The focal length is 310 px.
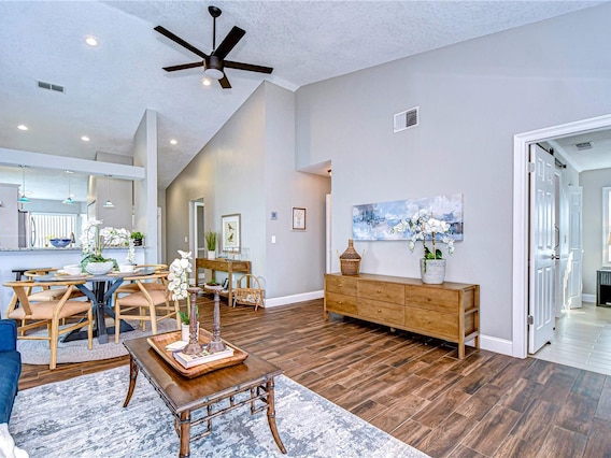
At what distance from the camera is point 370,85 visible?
177 inches

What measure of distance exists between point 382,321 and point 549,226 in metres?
2.14

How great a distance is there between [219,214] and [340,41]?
4.11 meters

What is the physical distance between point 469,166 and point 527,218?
2.59 ft

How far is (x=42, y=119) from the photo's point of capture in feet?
18.4

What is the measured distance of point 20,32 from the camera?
3906mm

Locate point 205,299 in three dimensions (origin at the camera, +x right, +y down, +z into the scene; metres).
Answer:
(-1.92, 1.36, 6.02)

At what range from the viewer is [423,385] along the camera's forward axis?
254 centimetres

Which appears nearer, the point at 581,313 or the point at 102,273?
the point at 102,273

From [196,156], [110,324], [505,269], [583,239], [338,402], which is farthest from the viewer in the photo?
[196,156]

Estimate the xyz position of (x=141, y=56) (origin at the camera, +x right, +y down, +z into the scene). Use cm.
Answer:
(-241, -253, 458)

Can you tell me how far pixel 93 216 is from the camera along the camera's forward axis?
7.76 meters

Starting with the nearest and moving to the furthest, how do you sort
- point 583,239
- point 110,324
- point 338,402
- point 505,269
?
1. point 338,402
2. point 505,269
3. point 110,324
4. point 583,239

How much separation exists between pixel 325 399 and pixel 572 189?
5.58 m

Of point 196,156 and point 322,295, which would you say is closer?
point 322,295

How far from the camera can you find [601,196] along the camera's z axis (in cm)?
571

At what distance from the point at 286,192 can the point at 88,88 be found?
3.59m

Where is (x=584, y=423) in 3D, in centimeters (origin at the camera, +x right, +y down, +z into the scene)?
(180, 125, 205)

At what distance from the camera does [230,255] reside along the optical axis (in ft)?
20.3

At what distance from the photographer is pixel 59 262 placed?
4812 millimetres

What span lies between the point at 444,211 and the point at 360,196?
50.3 inches

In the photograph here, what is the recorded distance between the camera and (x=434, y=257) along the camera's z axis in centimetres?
347

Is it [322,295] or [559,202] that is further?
[322,295]
